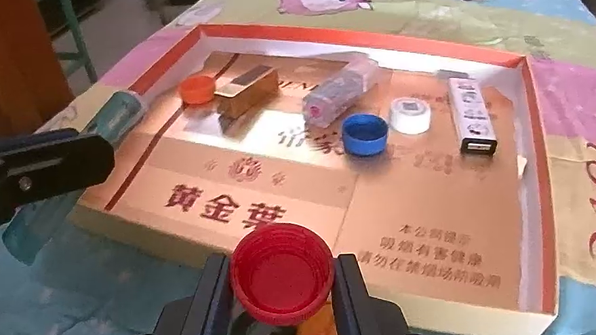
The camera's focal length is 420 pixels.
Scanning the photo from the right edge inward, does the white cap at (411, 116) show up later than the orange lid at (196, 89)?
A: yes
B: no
B
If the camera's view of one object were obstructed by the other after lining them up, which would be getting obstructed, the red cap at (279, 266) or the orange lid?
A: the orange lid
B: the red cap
A
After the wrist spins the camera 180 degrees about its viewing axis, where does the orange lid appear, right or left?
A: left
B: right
B
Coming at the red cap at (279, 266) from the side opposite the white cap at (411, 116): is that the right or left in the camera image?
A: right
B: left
B
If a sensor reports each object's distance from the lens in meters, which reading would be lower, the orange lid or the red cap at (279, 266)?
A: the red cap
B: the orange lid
A
